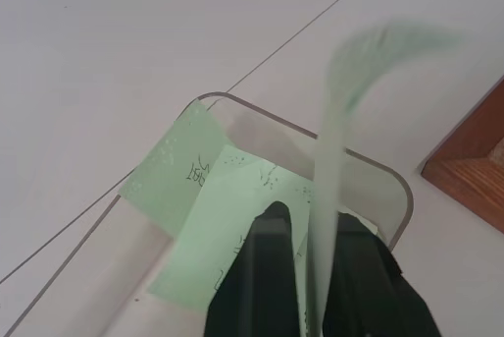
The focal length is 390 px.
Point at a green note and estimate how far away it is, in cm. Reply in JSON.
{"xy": [164, 188], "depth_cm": 16.9}
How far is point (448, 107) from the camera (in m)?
0.199
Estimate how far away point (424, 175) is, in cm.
18.5
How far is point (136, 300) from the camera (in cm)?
20.4
